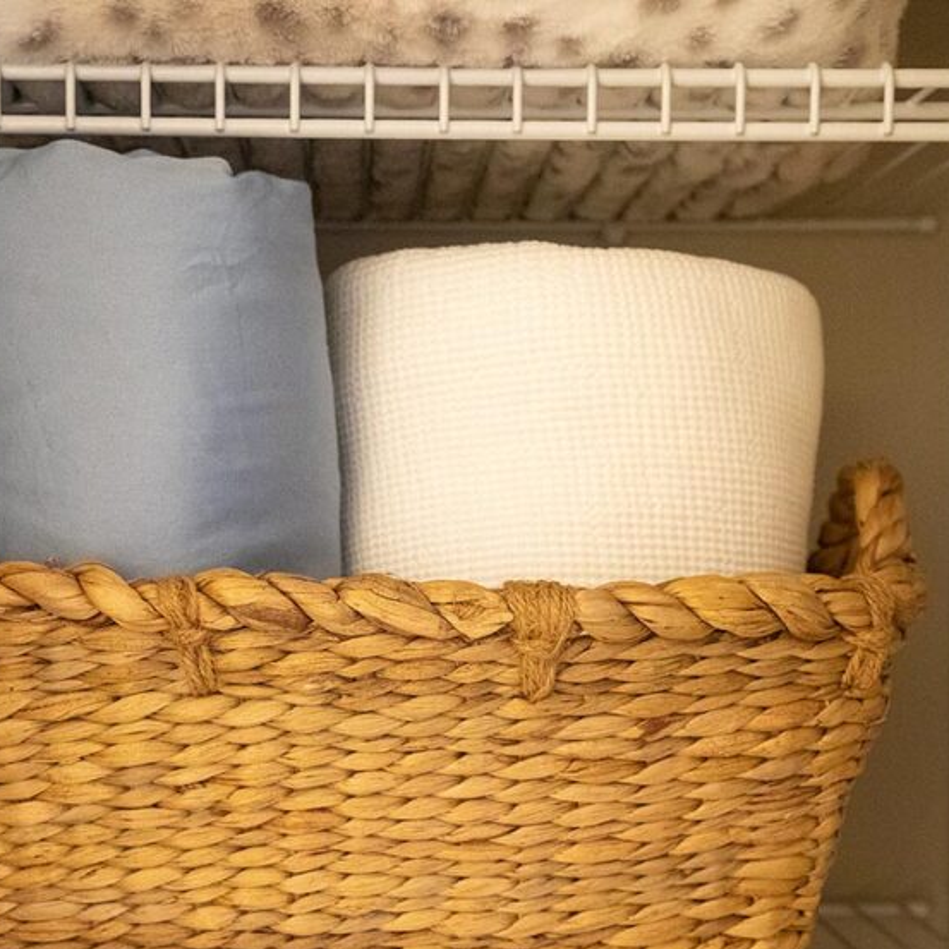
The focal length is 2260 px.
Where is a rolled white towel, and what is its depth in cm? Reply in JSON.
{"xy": [575, 416], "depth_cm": 86.6}
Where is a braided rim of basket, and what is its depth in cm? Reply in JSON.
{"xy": [350, 608], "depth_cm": 80.9}
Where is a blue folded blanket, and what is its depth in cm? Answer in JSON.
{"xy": [117, 362], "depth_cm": 83.7}
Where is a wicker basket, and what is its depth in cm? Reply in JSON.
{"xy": [350, 795], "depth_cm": 83.8}
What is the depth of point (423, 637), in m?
0.81
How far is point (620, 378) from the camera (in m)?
0.87
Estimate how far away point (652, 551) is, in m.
0.87
